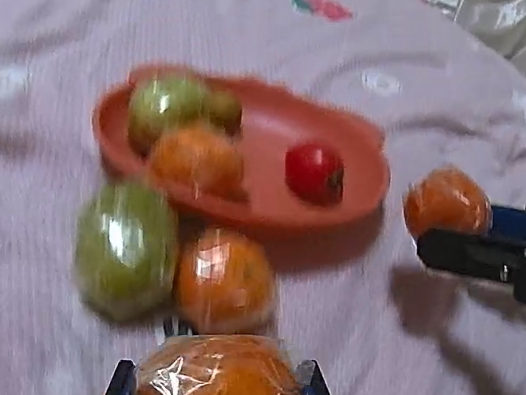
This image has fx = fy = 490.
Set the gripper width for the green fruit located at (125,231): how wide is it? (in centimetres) To fit around the green fruit located at (125,231), the fingers should spread 4.0cm.
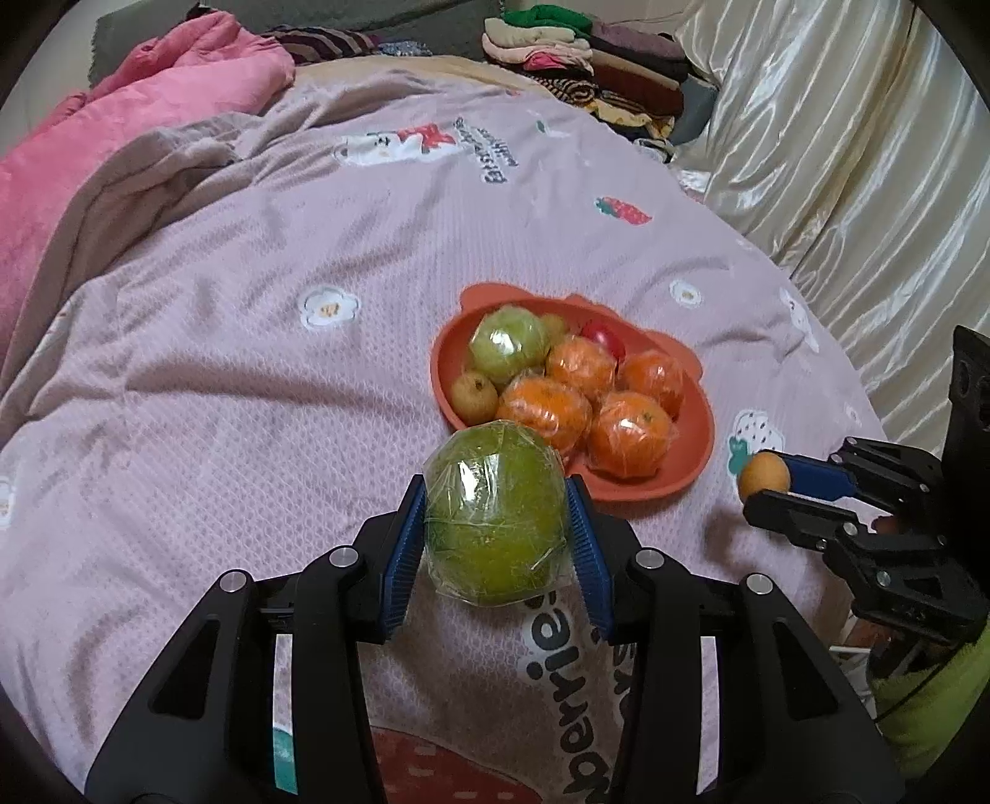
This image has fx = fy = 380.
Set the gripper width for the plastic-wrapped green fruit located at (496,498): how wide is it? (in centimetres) To fit around the plastic-wrapped green fruit located at (496,498), the fingers should spread 3.9cm.
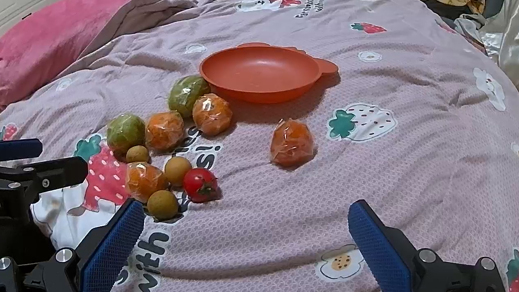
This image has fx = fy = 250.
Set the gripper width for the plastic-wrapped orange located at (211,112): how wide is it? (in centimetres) To fit around the plastic-wrapped orange located at (211,112), the fingers should spread 3.9cm.
